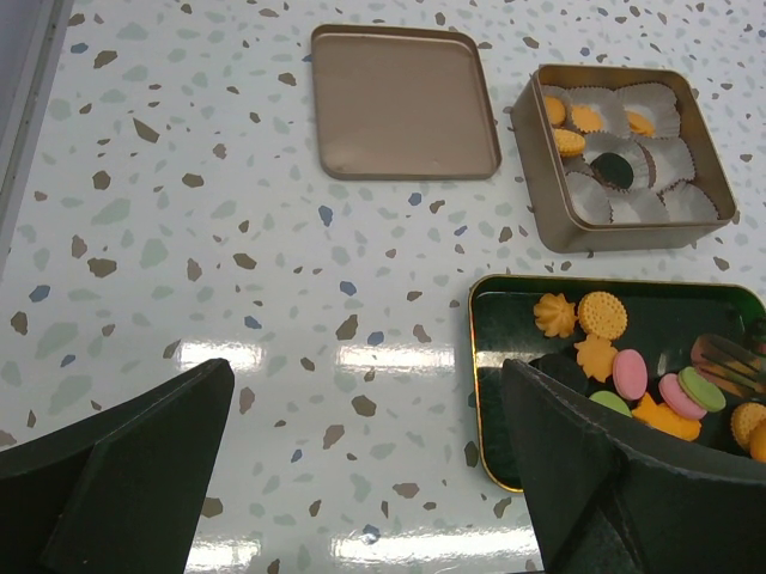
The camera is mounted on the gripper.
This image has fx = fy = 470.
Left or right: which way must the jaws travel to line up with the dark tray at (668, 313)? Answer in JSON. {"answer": "right"}
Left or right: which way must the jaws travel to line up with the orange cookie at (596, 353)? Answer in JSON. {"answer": "right"}
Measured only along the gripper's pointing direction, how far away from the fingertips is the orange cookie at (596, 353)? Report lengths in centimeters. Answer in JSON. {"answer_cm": 15.4}
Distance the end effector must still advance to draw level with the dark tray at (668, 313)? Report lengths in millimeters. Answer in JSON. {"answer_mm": 208}
